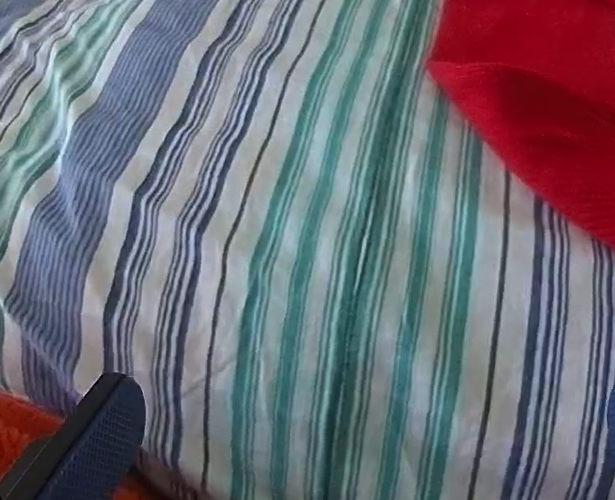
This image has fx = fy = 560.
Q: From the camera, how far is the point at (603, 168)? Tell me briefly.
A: The depth of the point at (603, 168) is 9 inches.
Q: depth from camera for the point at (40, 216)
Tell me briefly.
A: Seen from the camera, the point at (40, 216) lies at a depth of 11 inches.
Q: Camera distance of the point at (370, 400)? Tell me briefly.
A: In this image, the depth of the point at (370, 400) is roughly 9 inches.
